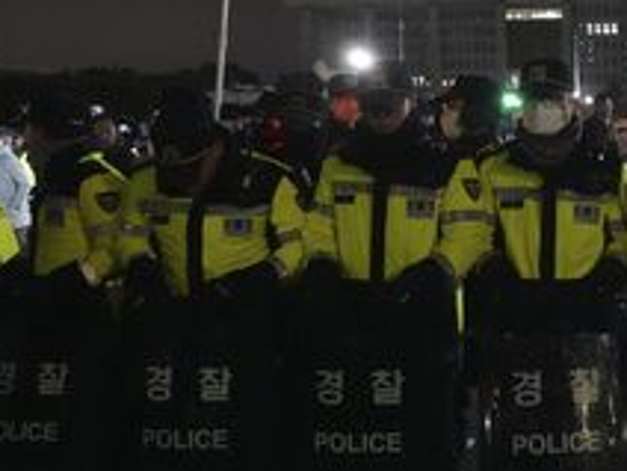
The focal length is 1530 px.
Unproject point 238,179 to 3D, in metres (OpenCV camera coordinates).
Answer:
(-0.28, -0.21, 5.95)

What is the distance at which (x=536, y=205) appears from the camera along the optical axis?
561cm

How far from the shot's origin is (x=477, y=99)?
801 cm

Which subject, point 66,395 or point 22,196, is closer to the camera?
point 66,395

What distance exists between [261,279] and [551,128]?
1.24 meters

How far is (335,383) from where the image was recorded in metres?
5.57

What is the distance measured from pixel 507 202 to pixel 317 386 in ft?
3.19

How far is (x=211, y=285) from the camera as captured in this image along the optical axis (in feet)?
19.3

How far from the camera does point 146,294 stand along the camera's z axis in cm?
593

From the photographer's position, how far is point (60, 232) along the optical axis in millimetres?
6549

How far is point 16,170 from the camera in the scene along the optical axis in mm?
11382

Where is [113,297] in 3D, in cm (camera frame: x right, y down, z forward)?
(-83, 26, 663)

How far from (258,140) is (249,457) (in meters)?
3.11

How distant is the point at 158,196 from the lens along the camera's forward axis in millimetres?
6046

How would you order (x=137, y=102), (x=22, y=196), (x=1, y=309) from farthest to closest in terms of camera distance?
(x=137, y=102)
(x=22, y=196)
(x=1, y=309)

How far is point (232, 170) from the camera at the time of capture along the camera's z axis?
5.97m

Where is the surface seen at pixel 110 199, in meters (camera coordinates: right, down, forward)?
(-0.82, -0.15, 6.43)

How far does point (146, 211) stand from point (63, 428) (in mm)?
886

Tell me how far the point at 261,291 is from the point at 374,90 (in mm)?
953

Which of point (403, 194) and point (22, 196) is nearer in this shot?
point (403, 194)

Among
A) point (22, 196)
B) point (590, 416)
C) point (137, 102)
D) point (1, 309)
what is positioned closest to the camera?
point (590, 416)

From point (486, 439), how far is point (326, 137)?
5.01 metres

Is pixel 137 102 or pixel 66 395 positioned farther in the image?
pixel 137 102
